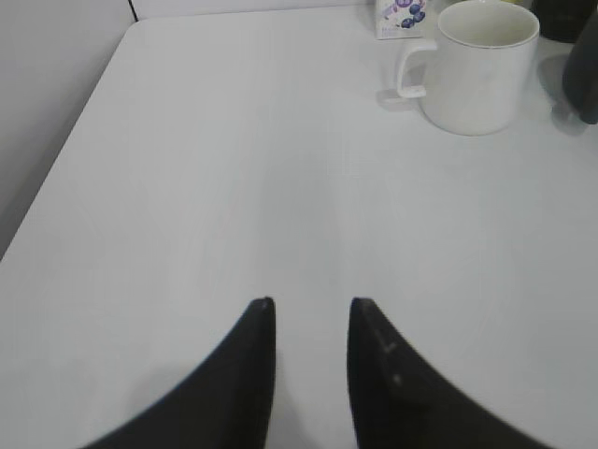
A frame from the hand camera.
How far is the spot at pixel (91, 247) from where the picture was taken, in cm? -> Approximately 36 cm.
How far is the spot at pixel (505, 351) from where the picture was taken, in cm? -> Approximately 28 cm.
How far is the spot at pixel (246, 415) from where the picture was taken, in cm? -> Approximately 8 cm.
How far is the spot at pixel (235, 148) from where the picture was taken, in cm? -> Approximately 43 cm.
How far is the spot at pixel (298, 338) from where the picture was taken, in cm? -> Approximately 30 cm.
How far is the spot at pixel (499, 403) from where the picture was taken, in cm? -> Approximately 26 cm.
